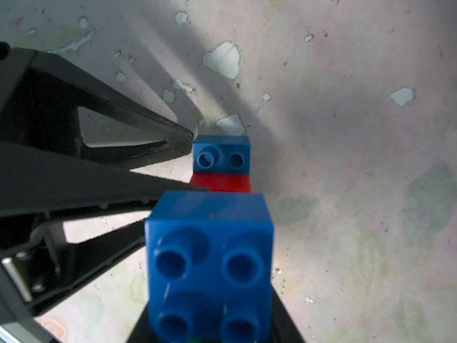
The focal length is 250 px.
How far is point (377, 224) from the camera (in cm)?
15.6
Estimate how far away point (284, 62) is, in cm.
13.8
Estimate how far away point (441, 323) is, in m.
0.169
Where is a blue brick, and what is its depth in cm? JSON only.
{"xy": [221, 152], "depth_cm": 12.9}
